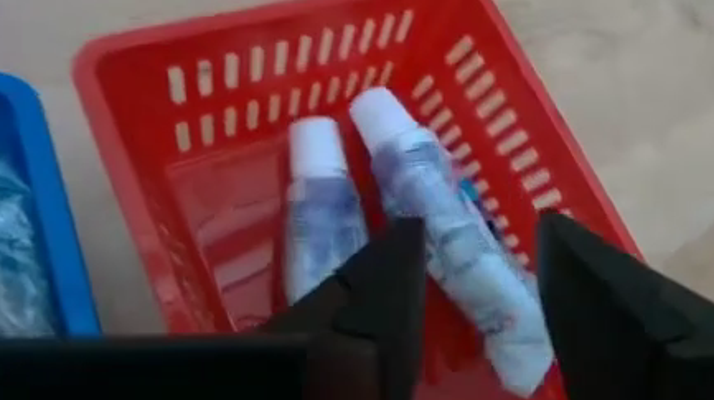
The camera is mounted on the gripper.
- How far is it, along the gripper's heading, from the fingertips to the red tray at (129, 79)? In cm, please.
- 2.4 centimetres
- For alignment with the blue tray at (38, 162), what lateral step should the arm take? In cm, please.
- left 8.3 centimetres
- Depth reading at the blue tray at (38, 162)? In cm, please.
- 9.9 centimetres
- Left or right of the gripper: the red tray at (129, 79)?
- left
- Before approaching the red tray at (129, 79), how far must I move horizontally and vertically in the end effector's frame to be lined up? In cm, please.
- left 8.0 centimetres / up 2.5 centimetres
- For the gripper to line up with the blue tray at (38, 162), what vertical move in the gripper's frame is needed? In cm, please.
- up 1.7 centimetres
